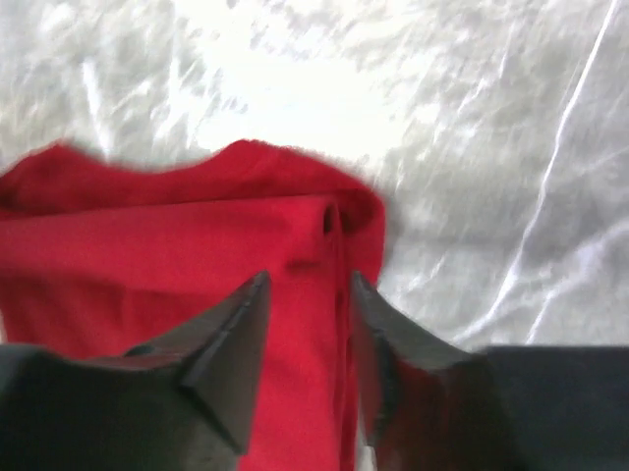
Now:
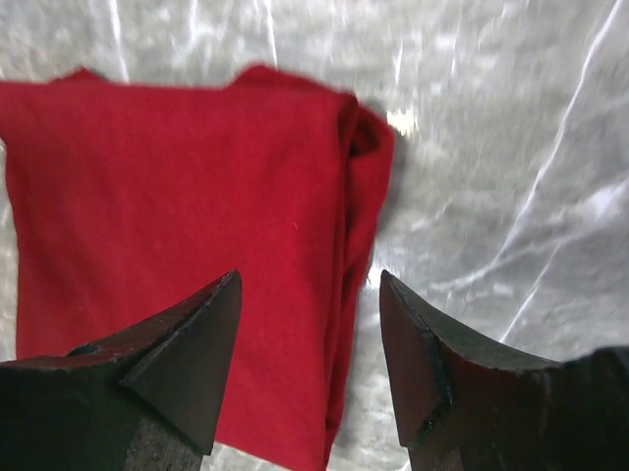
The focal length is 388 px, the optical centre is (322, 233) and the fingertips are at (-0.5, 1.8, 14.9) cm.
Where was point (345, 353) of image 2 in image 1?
[353, 416]
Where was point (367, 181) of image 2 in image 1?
[363, 251]
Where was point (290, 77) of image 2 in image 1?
[276, 148]
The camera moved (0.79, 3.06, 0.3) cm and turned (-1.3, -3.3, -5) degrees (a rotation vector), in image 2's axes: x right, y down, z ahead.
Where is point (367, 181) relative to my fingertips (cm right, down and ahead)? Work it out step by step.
Match in image 1: (363, 251)
Lens distortion: small
Without the rotation = (363, 251) rotated by (1.3, 3.3, 5) degrees = (384, 247)
Parallax in y = 247 − 181 = 66 px
Pixels from centre = 247 − 233 = 14 px
Depth = (focal length × move down − pixels from centre × move ahead) ÷ parallax = (388 × 3.06 − 14 × 0.3) ÷ 66 = (1187.28 − 4.2) ÷ 66 = 1183.08 ÷ 66 = 17.9 cm
Right of the camera = (x − centre x) × depth ÷ focal length = (367 − 322) × 17.9 ÷ 388 = 2.1 cm
Down from the camera = (y − centre y) × depth ÷ focal length = (181 − 233) × 17.9 ÷ 388 = -2.4 cm
From the fingertips = (right, down, depth) − fingertips = (2.1, -2.4, 17.9) − (-0.5, 1.8, 14.9) = (2.6, -4.2, 3.0) cm
Between the fingers? no
